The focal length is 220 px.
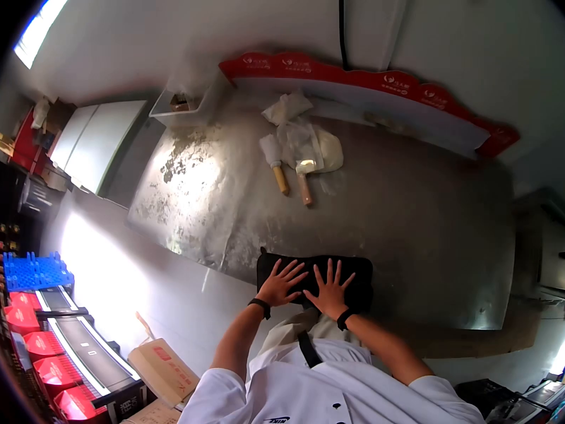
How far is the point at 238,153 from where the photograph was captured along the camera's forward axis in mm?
807

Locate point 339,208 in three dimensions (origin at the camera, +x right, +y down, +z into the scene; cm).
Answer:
(19.3, -1.2, 71.6)

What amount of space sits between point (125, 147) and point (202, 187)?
0.707 metres

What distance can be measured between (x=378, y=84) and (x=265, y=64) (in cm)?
44.0

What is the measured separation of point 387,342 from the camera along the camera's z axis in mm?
350

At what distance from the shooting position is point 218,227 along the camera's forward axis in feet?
2.484

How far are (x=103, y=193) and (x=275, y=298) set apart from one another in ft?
3.752

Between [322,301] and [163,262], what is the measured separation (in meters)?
1.762

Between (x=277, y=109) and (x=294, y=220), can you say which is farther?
(x=277, y=109)

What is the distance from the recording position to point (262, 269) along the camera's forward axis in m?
0.682

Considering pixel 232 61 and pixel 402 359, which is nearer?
pixel 402 359

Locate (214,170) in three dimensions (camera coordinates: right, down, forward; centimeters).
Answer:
(-26.9, -16.2, 81.7)

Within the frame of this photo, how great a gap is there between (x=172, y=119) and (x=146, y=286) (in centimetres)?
131.7

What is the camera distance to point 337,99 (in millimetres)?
803

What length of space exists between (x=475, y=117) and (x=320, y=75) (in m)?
0.655

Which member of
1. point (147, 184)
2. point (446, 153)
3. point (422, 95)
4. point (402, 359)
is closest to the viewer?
point (402, 359)

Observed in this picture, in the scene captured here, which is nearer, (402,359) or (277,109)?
(402,359)

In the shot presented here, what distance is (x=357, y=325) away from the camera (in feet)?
1.513

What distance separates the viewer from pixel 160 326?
159.0cm

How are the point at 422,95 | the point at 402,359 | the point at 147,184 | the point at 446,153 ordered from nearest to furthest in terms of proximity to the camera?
the point at 402,359
the point at 422,95
the point at 446,153
the point at 147,184

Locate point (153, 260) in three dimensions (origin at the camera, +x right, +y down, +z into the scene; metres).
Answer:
(-1.143, 0.412, 1.623)

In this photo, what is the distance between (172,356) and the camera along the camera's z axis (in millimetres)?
1265

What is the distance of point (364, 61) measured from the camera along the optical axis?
60.3 centimetres
